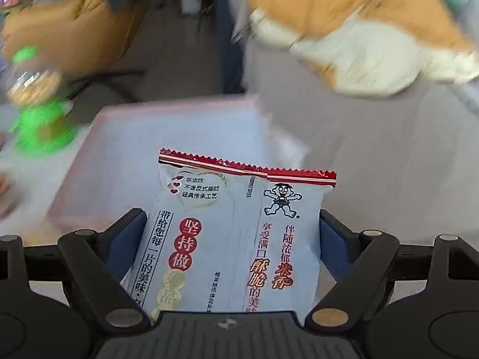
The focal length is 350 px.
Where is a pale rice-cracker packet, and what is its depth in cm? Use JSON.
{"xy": [237, 233], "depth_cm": 11.9}
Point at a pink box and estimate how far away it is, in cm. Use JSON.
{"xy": [110, 163], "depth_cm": 40.3}
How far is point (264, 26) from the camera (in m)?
1.021
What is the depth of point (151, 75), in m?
2.182
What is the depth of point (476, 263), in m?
0.067
